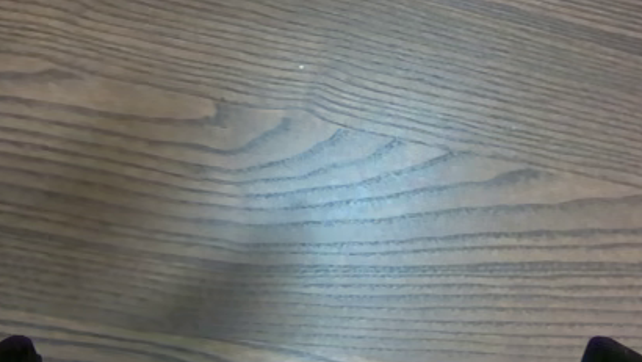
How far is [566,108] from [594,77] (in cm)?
2.7

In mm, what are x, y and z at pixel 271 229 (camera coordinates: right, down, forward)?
(-26, 26, 267)

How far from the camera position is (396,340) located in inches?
10.89

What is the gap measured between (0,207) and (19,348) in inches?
7.47

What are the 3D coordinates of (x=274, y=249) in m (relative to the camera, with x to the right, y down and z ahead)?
(-0.025, 0.036, 0.267)

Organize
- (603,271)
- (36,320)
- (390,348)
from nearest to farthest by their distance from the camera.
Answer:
(36,320), (390,348), (603,271)

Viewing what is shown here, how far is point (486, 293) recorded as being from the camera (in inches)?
11.33

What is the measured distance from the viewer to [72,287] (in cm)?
24.7

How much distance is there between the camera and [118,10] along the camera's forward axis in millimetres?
259

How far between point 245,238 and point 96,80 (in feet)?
0.364

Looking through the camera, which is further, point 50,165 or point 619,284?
point 619,284

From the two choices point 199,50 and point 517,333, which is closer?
point 199,50

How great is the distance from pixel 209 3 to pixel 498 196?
192 mm

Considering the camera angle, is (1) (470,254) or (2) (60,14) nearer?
(2) (60,14)

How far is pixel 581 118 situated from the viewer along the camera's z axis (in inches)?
11.99

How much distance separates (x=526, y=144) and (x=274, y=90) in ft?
0.485

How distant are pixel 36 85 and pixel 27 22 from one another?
0.032 metres

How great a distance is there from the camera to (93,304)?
248mm

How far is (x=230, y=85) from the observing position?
26.8cm

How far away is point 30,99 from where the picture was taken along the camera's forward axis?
24.8 cm

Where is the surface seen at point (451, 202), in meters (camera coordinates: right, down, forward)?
(0.073, 0.012, 0.287)

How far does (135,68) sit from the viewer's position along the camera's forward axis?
25.9cm

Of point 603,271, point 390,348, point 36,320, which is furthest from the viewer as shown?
point 603,271
